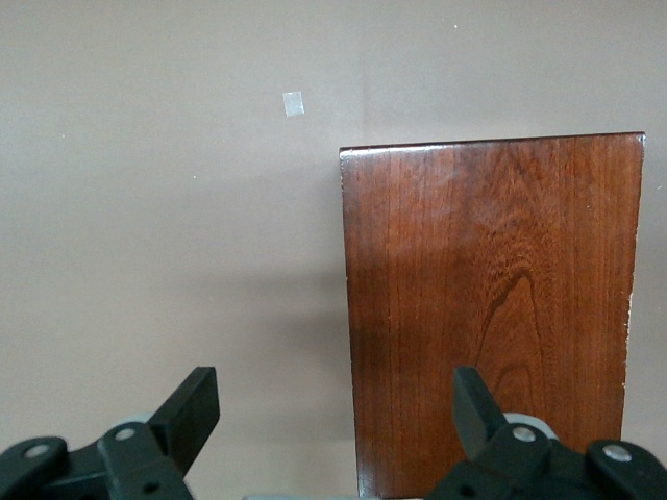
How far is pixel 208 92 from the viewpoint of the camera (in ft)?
1.73

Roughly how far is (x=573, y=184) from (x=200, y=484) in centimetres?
66.4

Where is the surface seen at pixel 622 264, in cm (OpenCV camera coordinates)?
(25.3, 0.8, 35.5)

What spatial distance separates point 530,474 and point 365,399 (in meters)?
0.30

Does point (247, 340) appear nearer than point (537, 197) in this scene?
No

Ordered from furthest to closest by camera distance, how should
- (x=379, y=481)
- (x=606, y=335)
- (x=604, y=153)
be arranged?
(x=379, y=481), (x=606, y=335), (x=604, y=153)

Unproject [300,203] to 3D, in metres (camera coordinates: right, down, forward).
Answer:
(-0.049, -0.070, 0.554)

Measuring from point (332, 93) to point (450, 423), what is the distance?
415 millimetres

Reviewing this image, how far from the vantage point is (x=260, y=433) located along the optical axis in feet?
2.02

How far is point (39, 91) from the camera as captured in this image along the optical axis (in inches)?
20.80

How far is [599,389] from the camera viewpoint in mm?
377

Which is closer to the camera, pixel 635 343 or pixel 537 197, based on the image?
pixel 537 197

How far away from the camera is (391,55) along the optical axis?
0.52 m

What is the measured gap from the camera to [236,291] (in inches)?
22.70

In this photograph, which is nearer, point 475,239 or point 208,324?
point 475,239

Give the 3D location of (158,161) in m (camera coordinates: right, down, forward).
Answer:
(-0.241, -0.125, 0.544)

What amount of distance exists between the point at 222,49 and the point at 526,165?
1.322 feet

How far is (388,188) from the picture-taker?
34.3 cm

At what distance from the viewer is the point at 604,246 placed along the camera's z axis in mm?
352

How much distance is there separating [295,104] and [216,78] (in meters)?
0.11

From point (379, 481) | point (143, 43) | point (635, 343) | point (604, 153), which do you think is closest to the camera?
point (604, 153)

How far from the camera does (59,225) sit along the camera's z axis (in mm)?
561

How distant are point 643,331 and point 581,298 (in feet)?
1.08
